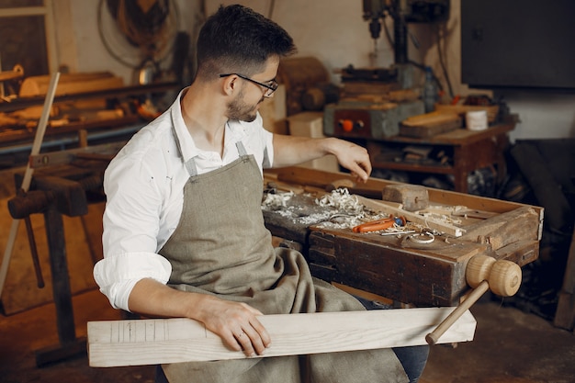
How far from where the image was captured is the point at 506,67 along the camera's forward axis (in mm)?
4383

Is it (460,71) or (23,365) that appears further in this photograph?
(460,71)

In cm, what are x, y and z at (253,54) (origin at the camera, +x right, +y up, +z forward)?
(-11, 45, 233)

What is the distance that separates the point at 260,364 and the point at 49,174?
2095 millimetres

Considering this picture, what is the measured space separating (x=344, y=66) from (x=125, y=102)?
1.83m

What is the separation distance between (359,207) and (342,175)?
0.46 meters

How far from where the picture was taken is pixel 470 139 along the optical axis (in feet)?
13.6

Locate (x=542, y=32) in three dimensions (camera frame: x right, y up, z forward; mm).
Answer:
(1519, 947, 4180)

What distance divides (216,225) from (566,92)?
9.54 feet

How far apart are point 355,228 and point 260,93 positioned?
58 cm

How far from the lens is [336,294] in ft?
7.74

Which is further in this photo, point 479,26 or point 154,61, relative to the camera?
point 154,61

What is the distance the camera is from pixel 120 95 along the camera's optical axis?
566 centimetres

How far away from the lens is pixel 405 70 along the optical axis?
4.54 metres

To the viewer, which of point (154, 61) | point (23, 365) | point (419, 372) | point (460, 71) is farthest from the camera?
point (154, 61)

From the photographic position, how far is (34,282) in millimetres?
4488

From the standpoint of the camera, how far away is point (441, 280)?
214 centimetres

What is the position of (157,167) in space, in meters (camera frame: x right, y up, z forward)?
(-0.41, 0.08, 2.22)

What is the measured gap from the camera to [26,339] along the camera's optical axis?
4.09 metres

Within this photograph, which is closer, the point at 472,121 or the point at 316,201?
the point at 316,201

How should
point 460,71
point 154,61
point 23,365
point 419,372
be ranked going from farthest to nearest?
point 154,61
point 460,71
point 23,365
point 419,372

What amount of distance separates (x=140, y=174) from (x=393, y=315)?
2.90 feet

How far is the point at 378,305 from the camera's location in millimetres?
2570
